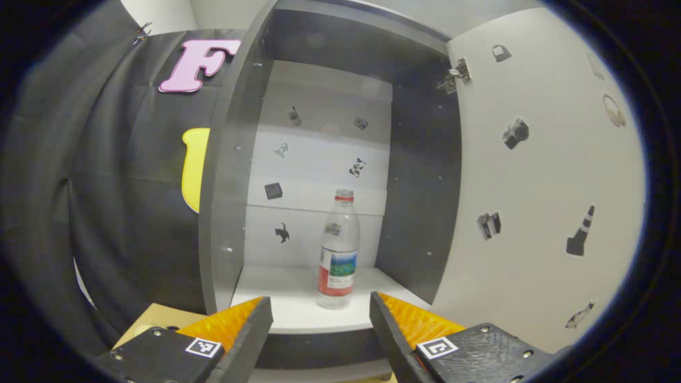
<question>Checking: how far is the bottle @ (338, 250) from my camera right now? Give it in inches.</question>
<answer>approximately 13.5 in</answer>
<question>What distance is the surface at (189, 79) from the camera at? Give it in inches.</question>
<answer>approximately 23.7 in</answer>
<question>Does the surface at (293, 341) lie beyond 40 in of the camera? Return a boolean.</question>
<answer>false</answer>
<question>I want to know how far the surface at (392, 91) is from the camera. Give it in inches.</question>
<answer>approximately 24.4 in</answer>
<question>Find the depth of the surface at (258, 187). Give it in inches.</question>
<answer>approximately 20.3 in</answer>
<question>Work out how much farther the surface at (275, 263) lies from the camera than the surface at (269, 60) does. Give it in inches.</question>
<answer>approximately 4.6 in</answer>
